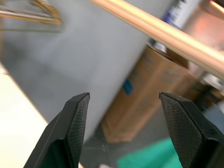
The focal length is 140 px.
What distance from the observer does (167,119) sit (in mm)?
97

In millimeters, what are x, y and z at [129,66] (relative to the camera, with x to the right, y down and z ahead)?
(116, -102, 829)

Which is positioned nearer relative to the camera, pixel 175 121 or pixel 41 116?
pixel 175 121

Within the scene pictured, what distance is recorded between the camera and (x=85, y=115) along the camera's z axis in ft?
0.299

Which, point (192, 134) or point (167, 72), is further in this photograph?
point (167, 72)

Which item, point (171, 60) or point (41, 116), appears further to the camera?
point (171, 60)

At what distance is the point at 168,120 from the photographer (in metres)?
0.093

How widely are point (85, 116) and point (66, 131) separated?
0.030 metres

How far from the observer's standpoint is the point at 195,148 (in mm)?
63

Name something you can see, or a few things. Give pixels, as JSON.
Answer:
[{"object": "wooden pole", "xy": [164, 31]}]

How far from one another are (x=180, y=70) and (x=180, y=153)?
100.3 centimetres

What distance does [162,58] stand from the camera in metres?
0.912

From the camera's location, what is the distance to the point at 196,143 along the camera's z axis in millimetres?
63

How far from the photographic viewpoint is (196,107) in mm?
74

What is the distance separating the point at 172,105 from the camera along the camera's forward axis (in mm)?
86

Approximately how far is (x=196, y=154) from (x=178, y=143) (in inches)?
0.55

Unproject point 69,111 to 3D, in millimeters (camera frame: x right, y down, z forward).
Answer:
(-21, 15, 72)

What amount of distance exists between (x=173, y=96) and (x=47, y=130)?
0.255 feet
